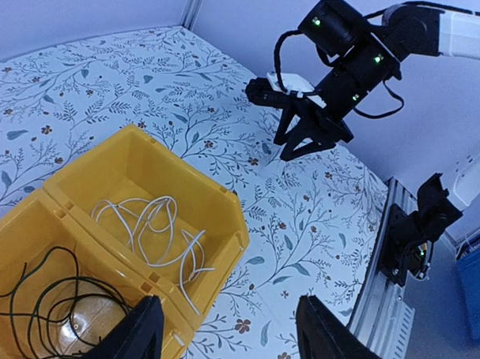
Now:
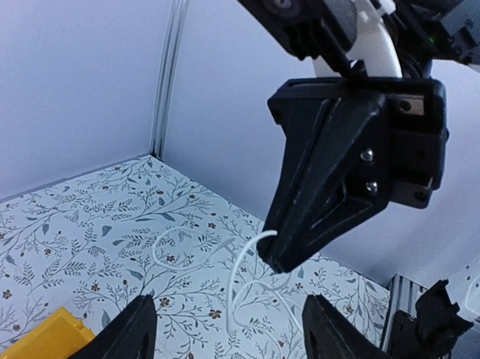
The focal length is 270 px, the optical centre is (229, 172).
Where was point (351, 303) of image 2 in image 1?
[359, 184]
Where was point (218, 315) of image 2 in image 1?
[256, 163]
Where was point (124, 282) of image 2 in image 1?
[170, 122]
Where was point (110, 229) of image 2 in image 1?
[151, 79]
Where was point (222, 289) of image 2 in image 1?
[257, 143]
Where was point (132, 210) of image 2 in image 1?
[171, 66]
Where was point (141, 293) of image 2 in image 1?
[186, 133]
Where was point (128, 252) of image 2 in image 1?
[171, 99]
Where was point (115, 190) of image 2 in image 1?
[153, 48]
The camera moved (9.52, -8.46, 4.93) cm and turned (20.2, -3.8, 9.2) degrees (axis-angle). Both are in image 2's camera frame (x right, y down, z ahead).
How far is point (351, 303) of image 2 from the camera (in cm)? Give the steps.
Match in image 1: (359, 184)
Lens distortion: too large to triangulate
Depth: about 41.3 cm
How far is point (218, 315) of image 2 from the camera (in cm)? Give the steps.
Match in image 1: (256, 163)
Lens distortion: too large to triangulate
Depth: about 35.3 cm
